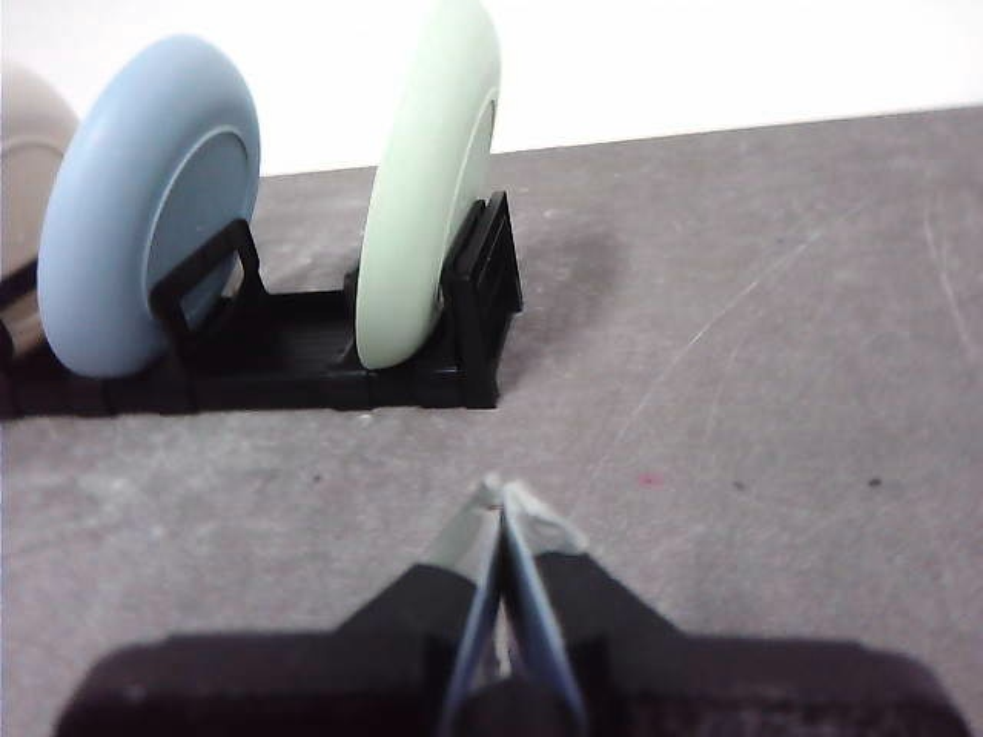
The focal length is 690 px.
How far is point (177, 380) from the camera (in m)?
0.397
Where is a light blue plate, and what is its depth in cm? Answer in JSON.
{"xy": [146, 198], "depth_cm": 33.2}
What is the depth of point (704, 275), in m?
0.455
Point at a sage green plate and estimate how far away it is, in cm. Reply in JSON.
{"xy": [432, 186], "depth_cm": 29.0}
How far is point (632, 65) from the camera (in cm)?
69.5
